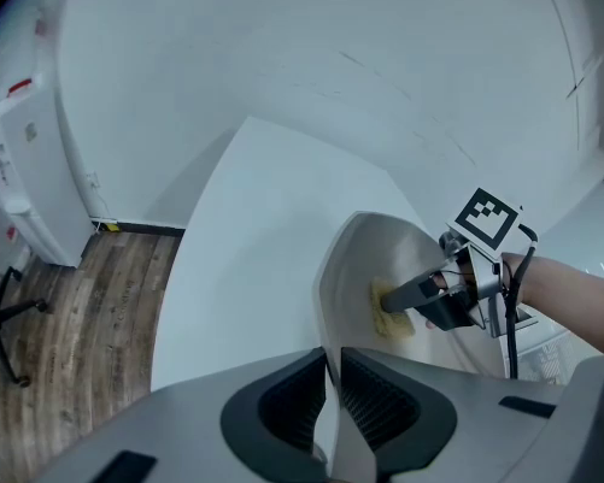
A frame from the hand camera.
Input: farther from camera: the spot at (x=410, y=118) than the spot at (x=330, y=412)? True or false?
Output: true
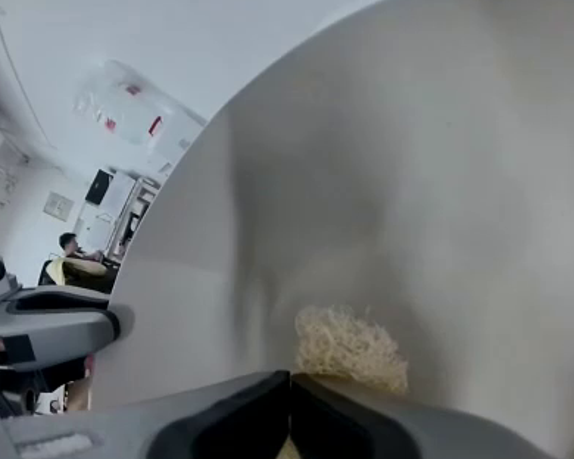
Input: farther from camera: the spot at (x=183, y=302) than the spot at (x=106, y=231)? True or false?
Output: false
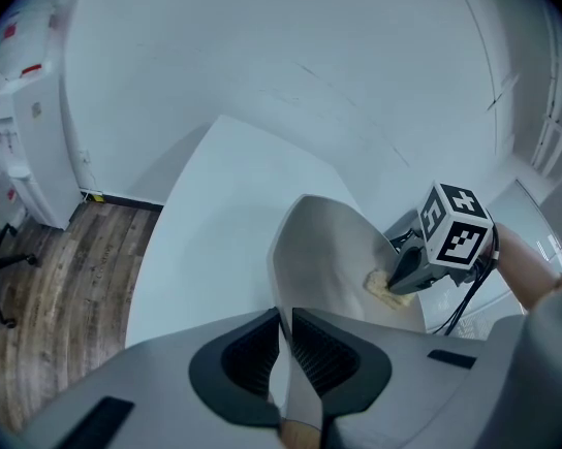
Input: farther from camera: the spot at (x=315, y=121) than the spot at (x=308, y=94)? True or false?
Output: true
